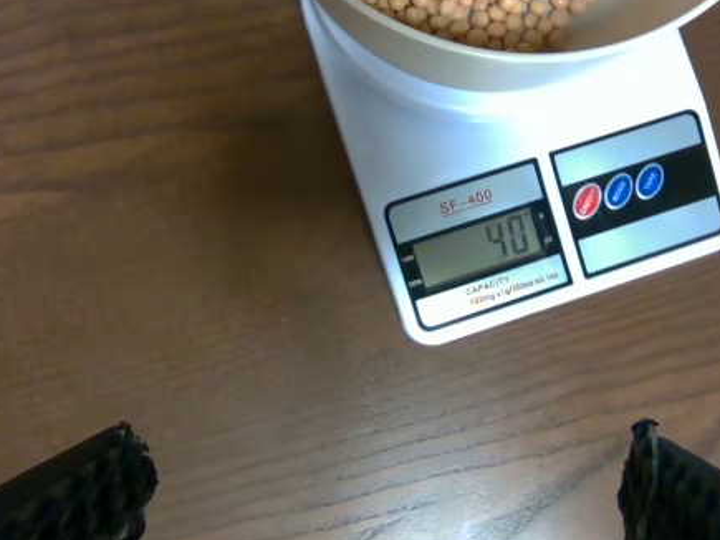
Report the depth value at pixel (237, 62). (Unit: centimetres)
24.8 centimetres.

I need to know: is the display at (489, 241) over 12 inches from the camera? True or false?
False.

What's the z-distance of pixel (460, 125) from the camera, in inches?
8.6 inches.

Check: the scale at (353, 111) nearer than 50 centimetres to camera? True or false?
True.

